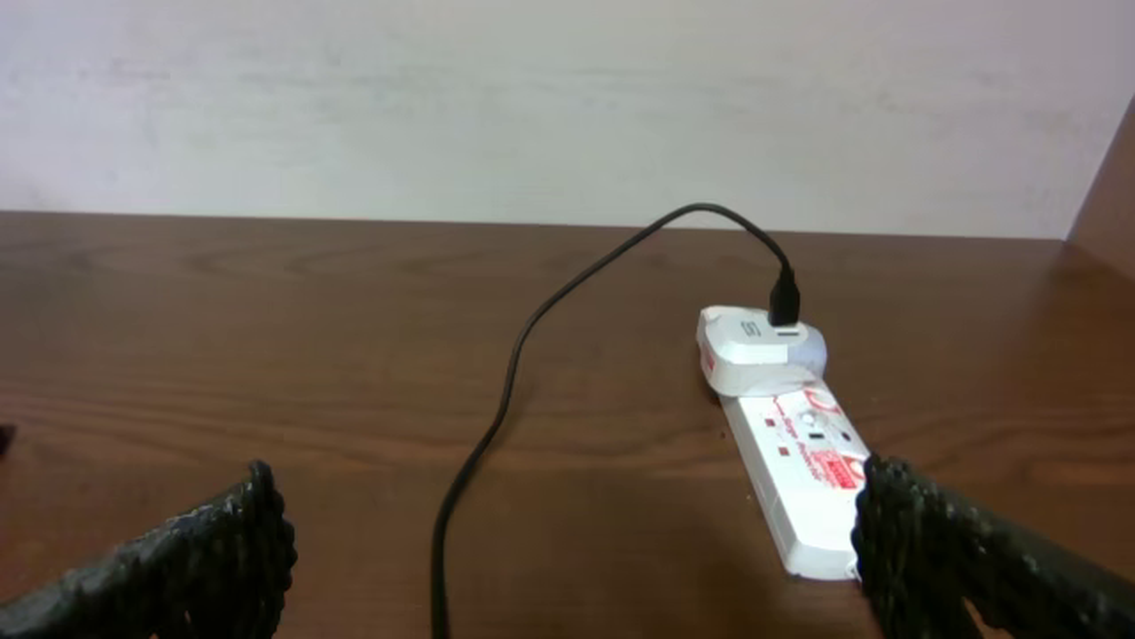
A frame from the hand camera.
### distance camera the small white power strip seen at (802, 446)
30.2 centimeters

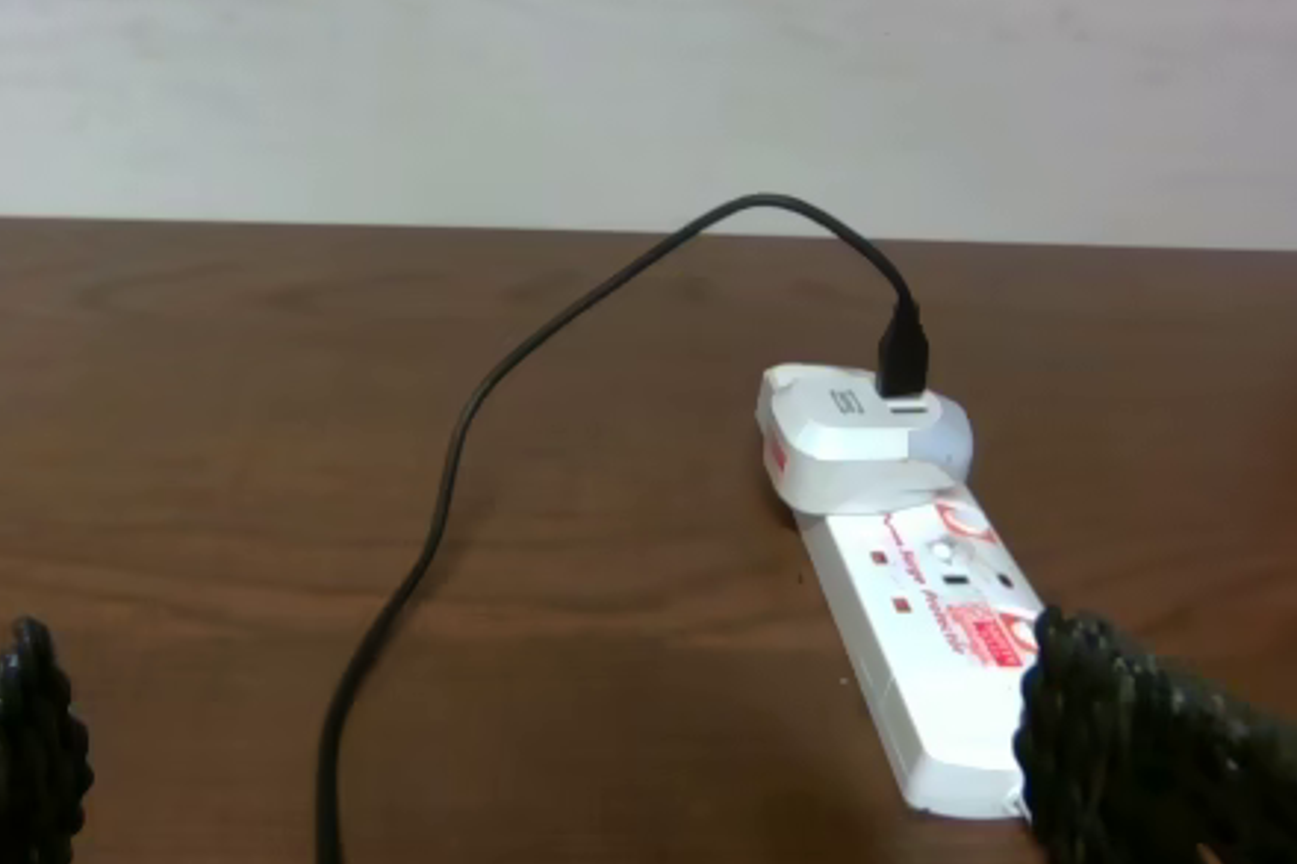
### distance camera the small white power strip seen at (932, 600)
30.1 centimeters

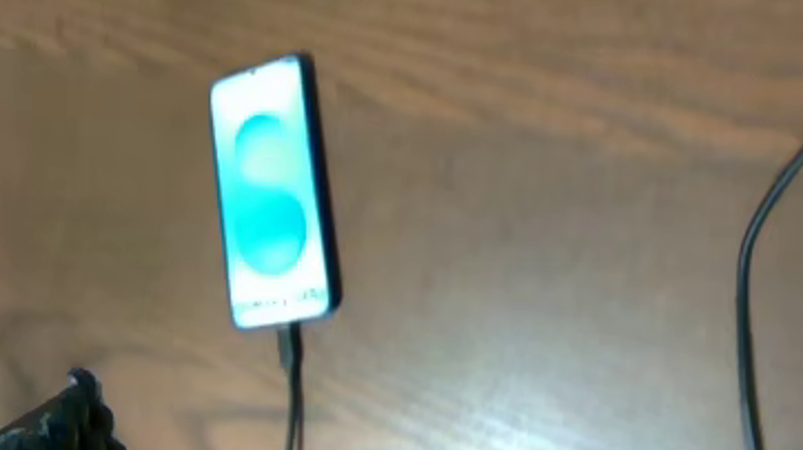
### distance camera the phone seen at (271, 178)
43.8 centimeters

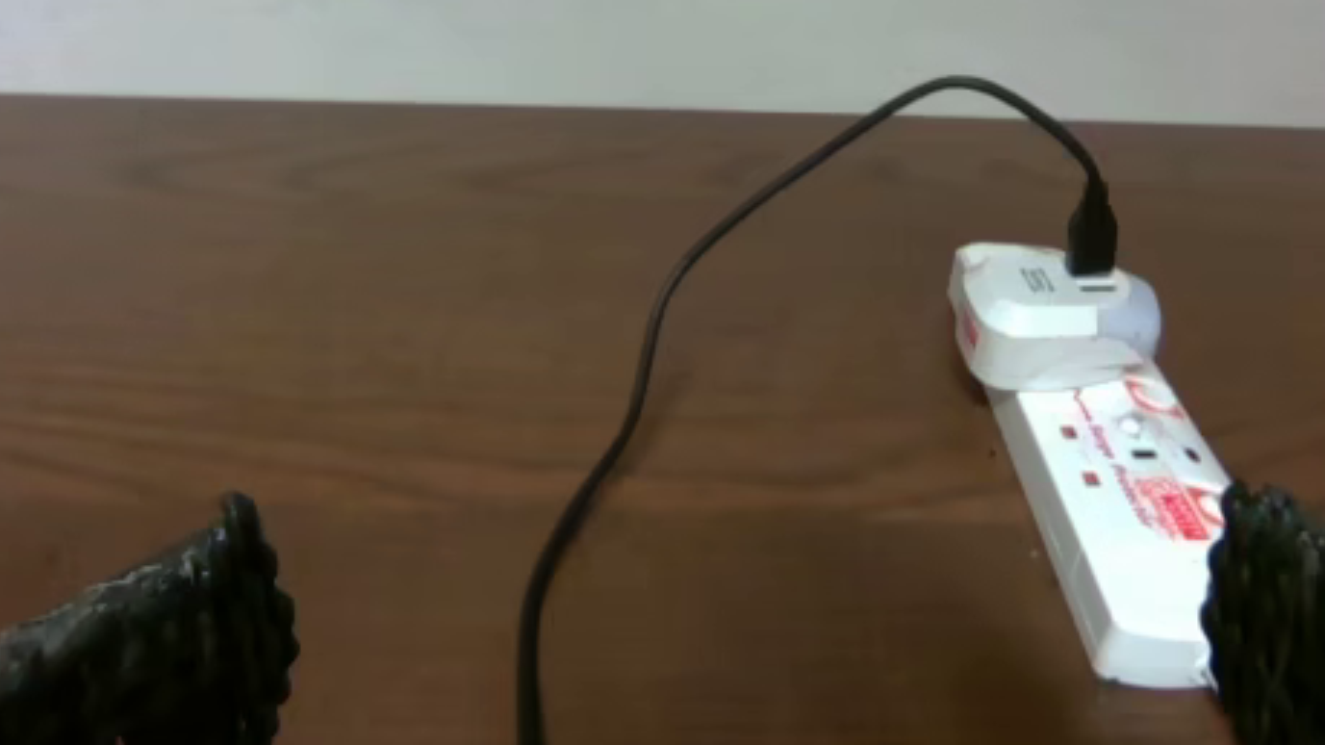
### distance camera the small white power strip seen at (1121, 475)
30.1 centimeters

